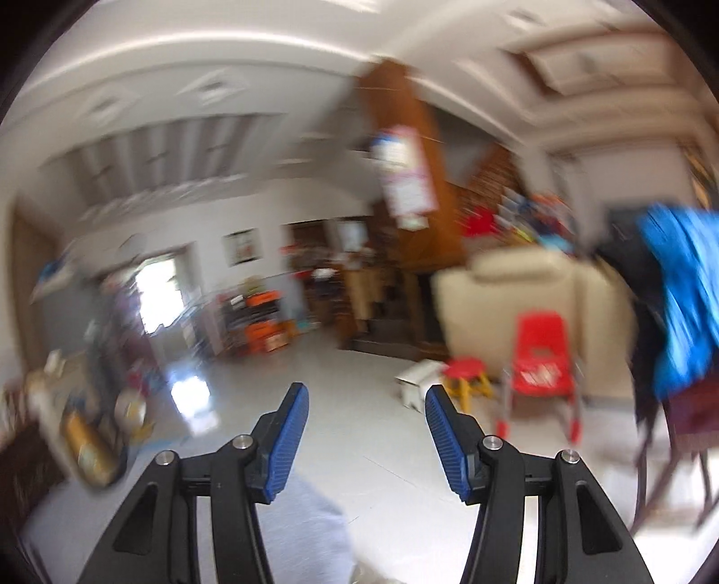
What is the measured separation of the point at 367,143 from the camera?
4.61 meters

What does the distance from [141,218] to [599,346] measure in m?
5.64

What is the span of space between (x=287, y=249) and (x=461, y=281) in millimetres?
4086

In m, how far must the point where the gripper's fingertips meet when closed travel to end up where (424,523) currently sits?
1.06

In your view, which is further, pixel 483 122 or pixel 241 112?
pixel 483 122

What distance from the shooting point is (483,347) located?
1600 mm

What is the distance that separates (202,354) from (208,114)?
3851 mm

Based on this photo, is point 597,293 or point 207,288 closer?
point 597,293

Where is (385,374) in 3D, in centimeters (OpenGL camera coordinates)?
(18.4, -51.2, -236.7)

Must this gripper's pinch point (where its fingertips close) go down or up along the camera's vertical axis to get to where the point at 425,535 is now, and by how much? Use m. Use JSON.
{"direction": "down", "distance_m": 0.772}

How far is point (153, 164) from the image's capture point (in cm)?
220.1

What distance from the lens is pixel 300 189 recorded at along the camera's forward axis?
5.08m

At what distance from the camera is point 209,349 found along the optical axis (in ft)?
14.06

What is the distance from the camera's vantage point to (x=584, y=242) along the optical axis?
332.2 cm

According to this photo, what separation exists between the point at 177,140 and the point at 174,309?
2.87 m

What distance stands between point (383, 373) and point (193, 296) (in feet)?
11.61

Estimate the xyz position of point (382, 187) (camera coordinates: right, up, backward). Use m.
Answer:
(0.381, 2.737, -5.419)

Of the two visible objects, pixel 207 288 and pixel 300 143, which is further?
pixel 207 288

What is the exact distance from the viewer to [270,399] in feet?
7.69

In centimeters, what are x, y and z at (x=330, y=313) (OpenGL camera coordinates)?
(-62.9, 5.2, -506.2)

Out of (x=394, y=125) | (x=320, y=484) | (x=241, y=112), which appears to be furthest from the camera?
(x=241, y=112)

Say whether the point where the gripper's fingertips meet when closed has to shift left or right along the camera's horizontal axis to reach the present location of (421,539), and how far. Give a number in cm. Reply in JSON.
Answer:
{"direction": "right", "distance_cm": 20.7}

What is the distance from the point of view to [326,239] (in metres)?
5.50

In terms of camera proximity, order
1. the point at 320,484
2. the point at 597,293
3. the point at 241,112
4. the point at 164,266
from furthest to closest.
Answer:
the point at 164,266 > the point at 241,112 > the point at 320,484 > the point at 597,293

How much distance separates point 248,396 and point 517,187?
4975 mm

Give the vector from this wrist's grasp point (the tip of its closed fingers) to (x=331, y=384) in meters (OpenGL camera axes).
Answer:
(-0.296, -0.577, -2.294)

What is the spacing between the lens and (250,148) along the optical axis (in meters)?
2.87
